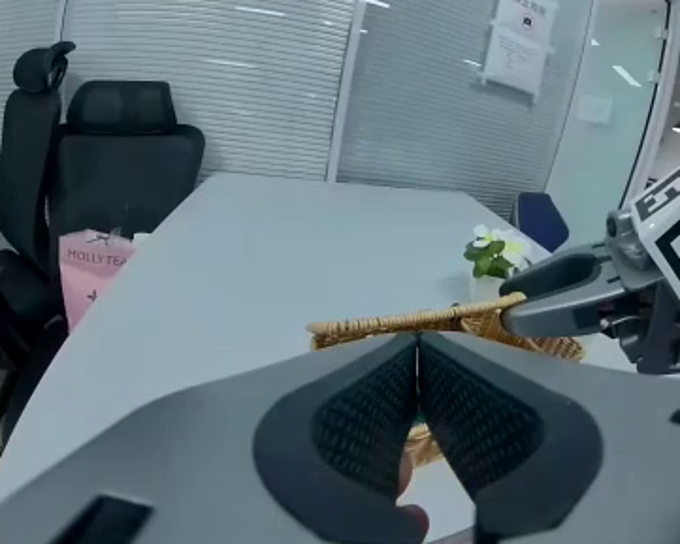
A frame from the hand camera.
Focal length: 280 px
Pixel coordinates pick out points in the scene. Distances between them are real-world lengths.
The spot at pixel [187, 368] lies at a distance from the spot at pixel [424, 78] of about 106 centimeters.
The spot at pixel [420, 74] lies at a distance from the spot at pixel [330, 224] of about 67 centimeters.
The spot at pixel [285, 96] lies at a distance from the spot at pixel [503, 85] of about 87 centimeters.
